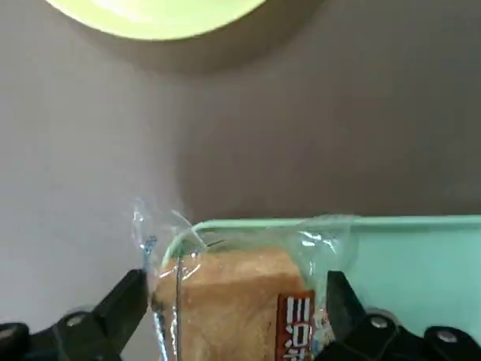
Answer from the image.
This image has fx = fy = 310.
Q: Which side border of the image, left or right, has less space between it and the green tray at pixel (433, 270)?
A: Right.
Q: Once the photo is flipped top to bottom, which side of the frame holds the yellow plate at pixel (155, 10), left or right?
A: Left.
